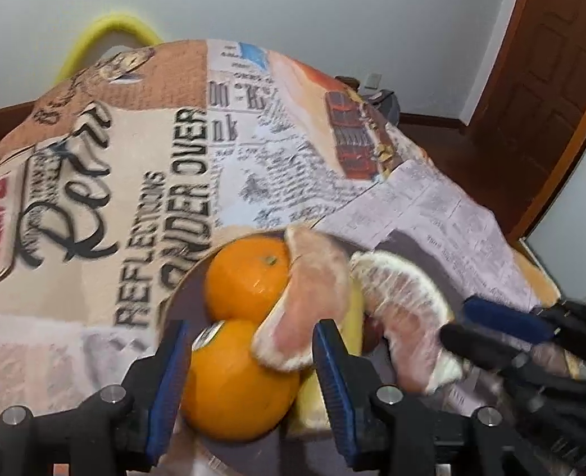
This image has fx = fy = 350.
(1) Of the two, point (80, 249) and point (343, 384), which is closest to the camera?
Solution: point (343, 384)
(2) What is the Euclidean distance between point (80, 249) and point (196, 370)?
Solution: 16.9 cm
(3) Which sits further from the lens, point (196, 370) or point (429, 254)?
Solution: point (429, 254)
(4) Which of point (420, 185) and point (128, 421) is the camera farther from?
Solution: point (420, 185)
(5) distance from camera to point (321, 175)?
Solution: 37.2 cm
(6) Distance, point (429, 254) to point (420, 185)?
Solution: 13.5 cm
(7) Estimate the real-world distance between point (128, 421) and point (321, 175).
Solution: 33.2 cm
